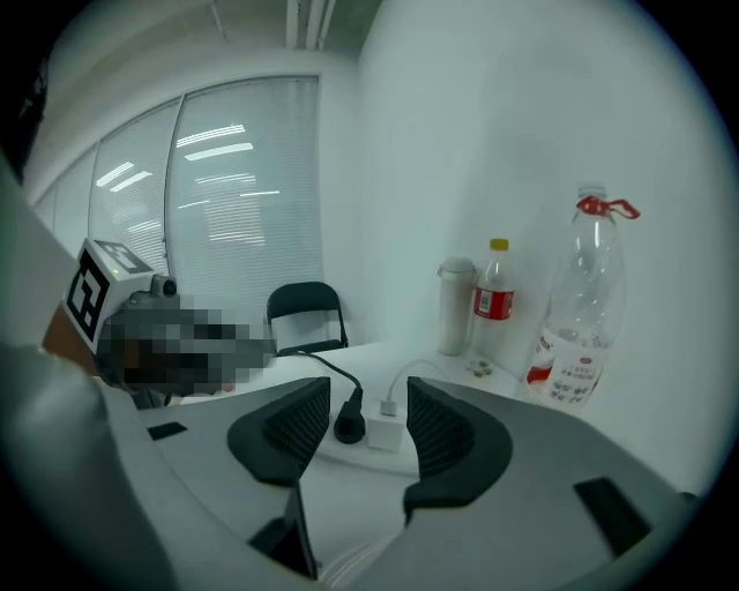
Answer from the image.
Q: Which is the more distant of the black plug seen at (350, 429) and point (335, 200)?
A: Point (335, 200).
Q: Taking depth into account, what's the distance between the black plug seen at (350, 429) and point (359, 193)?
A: 116.4 centimeters.
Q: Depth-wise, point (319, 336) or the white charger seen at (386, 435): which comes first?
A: The white charger seen at (386, 435).
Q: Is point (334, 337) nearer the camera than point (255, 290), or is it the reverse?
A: Point (255, 290).
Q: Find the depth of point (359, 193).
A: 102.1 centimeters.
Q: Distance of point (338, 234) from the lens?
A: 110.1 centimeters.
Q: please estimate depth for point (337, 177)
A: 101.3 centimeters.
